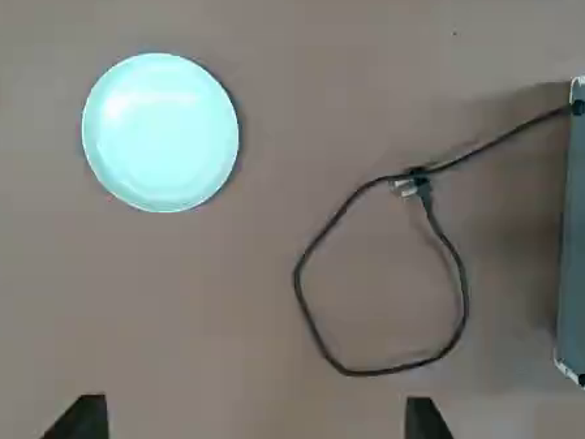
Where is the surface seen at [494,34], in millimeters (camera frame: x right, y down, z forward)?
(237, -217, 604)

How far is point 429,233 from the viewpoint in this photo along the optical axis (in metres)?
0.650

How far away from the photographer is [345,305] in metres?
0.668

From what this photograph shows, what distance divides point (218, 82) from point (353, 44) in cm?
16.5

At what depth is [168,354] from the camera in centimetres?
67.6

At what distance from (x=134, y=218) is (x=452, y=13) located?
45.5 centimetres

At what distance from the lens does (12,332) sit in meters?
0.664

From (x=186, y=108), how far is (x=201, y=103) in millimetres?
18

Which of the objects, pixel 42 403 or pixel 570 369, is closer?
pixel 570 369

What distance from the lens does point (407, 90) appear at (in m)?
0.614

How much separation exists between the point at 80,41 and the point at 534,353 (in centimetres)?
70.8

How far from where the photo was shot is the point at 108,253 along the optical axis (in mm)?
645

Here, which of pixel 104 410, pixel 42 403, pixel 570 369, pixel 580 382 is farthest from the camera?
pixel 42 403

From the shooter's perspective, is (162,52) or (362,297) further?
(362,297)

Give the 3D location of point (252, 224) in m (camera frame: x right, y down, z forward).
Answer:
(-0.051, 0.007, 0.643)

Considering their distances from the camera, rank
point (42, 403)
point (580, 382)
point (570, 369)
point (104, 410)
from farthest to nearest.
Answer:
1. point (42, 403)
2. point (570, 369)
3. point (580, 382)
4. point (104, 410)

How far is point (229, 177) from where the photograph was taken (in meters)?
0.630

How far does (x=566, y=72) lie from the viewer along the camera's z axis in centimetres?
61.4

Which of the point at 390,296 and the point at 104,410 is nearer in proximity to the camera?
the point at 104,410

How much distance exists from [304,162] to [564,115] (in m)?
0.323

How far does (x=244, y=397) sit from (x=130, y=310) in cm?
19.7

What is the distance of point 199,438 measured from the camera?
0.703m

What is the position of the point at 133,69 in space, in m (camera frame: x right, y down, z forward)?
(-0.185, -0.174, 0.590)
